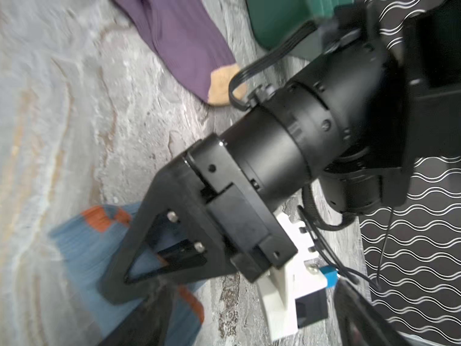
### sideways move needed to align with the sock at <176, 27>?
2.6 inches left

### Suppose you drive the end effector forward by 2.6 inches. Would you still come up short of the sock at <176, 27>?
Yes

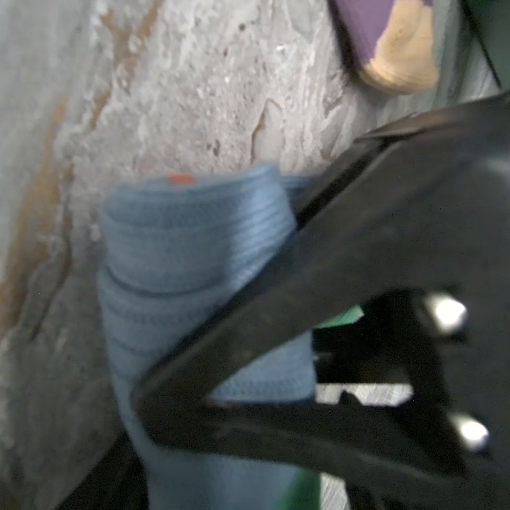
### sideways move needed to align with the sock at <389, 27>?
2.3 inches right

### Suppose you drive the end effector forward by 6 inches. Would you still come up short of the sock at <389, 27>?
No

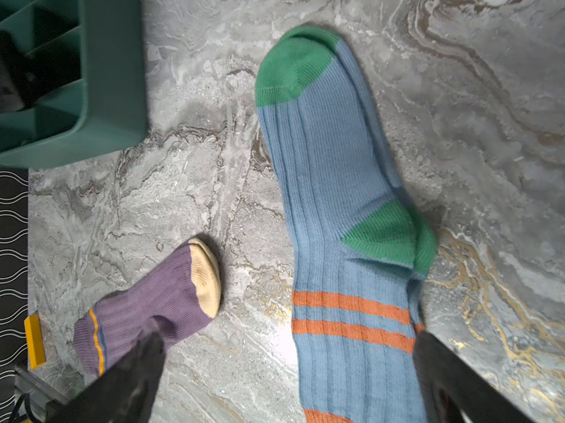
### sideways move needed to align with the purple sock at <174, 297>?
4.9 inches left

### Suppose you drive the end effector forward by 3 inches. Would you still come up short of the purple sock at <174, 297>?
Yes

